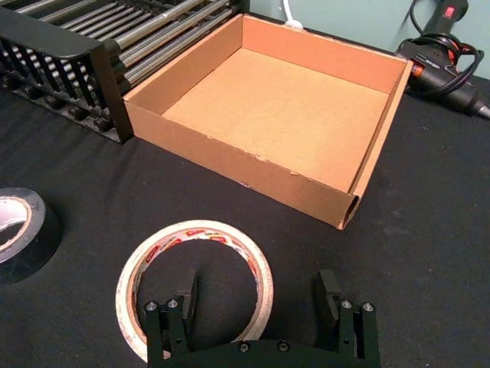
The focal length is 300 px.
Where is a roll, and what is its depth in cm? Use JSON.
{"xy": [27, 248], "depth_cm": 17.8}
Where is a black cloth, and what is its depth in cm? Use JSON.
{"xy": [410, 254], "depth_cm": 20.7}
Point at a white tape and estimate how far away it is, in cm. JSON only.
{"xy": [169, 237], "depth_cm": 20.3}
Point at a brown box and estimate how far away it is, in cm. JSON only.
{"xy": [281, 109], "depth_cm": 30.2}
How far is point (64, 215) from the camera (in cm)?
21.8
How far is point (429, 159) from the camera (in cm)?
26.6
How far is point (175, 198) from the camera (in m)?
0.230
